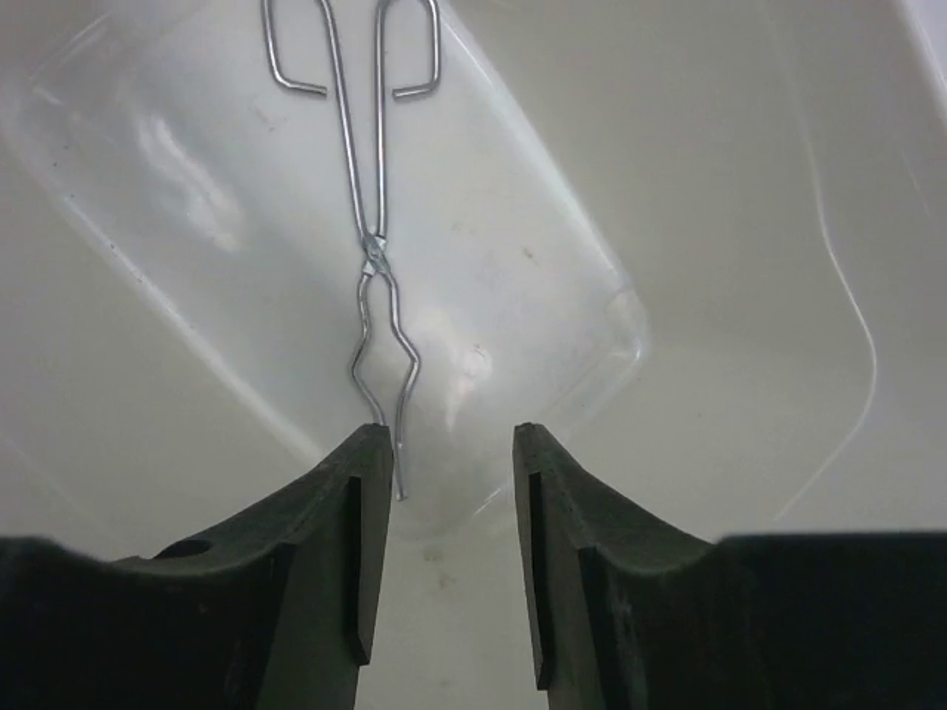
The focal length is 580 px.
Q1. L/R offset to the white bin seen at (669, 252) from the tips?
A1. 9.4 centimeters right

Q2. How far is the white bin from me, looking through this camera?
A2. 26.2 centimeters

